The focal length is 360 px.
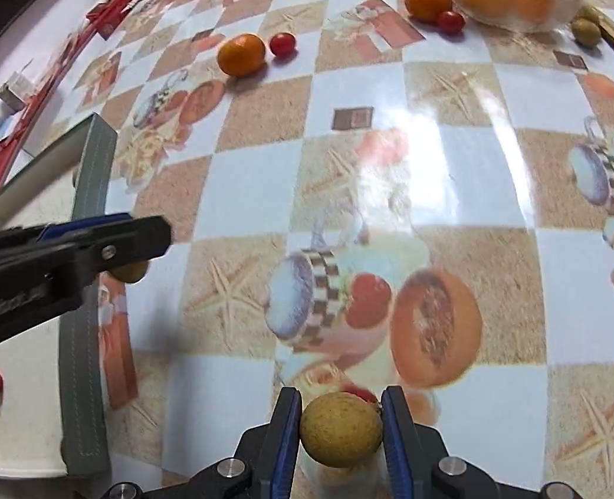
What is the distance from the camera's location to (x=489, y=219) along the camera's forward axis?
0.161 m

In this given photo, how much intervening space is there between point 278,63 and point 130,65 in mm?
238

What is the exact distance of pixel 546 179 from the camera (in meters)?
0.160

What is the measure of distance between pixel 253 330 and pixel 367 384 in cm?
6.3

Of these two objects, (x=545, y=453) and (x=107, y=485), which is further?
(x=107, y=485)

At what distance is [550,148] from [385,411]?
17.0 centimetres

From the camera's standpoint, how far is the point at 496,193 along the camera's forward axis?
0.543 feet

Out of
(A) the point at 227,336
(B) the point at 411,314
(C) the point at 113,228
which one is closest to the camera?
(C) the point at 113,228

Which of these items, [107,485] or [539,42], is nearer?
[107,485]

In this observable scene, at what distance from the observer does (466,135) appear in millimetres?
185

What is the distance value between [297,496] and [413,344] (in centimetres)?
8.8

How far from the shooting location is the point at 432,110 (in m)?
0.199

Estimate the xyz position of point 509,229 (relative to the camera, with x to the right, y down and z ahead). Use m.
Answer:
(0.096, -0.013, 0.156)

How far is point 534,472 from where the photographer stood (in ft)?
0.356

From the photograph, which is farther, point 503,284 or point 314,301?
point 314,301

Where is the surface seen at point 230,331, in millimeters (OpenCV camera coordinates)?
(-40, 41, 179)

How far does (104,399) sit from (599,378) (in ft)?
0.899

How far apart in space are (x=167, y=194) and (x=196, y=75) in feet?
0.450

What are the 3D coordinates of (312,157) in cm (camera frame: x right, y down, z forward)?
(0.3, -5.4, 20.9)

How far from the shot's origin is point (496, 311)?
5.63 inches

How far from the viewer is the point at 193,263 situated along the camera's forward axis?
0.205 m

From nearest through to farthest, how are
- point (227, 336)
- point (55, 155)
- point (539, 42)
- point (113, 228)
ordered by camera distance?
1. point (113, 228)
2. point (227, 336)
3. point (539, 42)
4. point (55, 155)

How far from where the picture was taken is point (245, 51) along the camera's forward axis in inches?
9.60
